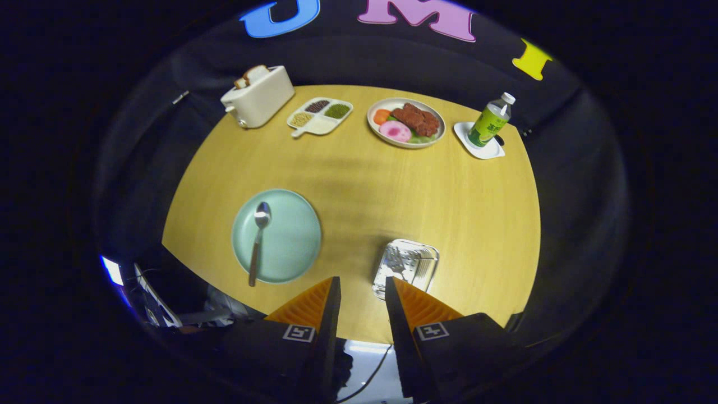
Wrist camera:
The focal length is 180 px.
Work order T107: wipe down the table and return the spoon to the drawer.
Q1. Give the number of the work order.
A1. T107

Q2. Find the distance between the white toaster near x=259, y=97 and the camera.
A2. It's about 13.8 inches away.

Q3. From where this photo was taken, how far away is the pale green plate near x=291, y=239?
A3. The depth is 13.0 inches.

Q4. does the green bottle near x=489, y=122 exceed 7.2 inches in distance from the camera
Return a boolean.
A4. True

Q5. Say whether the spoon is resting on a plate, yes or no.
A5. Yes, it is.

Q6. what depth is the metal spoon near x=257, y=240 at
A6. Looks like 12.6 inches.

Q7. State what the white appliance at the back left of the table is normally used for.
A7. It is normally used for toasting slices of bread.

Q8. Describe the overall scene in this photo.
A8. A light wooden table holds several kitchen items and foods, including a toaster, a plate with a spoon, a divided dish, a plate of food, a bottle and a shiny metal tray. Dark fabric surrounds the table, with large colourful letters on it at the top. The dark and orange fingers of a gripper reach in from the bottom.

